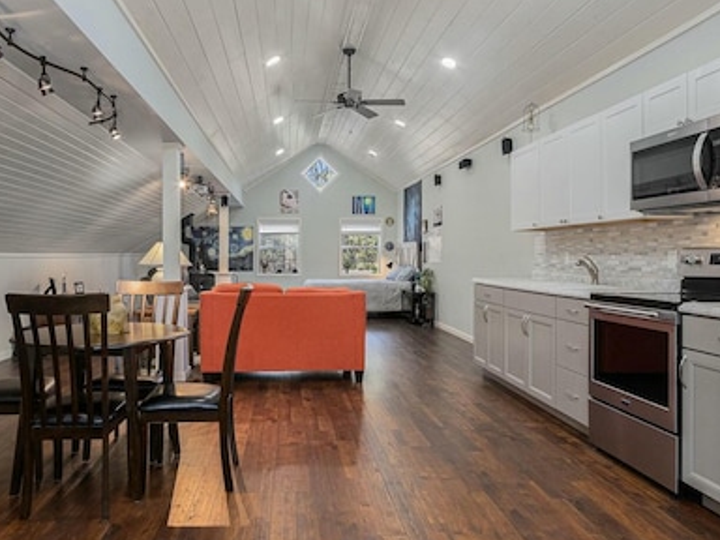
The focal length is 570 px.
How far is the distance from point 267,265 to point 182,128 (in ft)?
23.0

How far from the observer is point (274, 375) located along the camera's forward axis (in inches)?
211

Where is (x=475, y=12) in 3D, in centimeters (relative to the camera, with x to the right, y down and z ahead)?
(87, -198, 444)

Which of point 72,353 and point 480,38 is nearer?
point 72,353

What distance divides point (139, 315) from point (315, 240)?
311 inches

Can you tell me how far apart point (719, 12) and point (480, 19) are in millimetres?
1644

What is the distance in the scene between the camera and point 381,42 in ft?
18.5

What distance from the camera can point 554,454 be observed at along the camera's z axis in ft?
11.0

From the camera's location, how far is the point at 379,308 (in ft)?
33.1

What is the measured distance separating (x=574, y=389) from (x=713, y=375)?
3.76ft

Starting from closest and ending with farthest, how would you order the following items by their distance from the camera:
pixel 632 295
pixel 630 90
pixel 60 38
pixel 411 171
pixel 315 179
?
pixel 60 38 → pixel 632 295 → pixel 630 90 → pixel 411 171 → pixel 315 179

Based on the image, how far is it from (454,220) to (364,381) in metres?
3.80

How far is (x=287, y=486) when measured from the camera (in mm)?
2736

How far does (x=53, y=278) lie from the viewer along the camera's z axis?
6515 millimetres

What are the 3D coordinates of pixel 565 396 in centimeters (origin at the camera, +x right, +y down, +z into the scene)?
(129, 80, 378)

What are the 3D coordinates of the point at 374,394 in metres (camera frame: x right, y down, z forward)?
(0.10, 1.01, 4.66)

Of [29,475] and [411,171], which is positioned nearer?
[29,475]

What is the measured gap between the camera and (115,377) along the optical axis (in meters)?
3.10

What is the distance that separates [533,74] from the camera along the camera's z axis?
496 cm

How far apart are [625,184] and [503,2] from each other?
1.59 metres

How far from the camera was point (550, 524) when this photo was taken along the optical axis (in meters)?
2.47

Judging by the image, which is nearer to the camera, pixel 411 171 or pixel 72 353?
pixel 72 353

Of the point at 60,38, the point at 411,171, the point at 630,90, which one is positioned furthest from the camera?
the point at 411,171
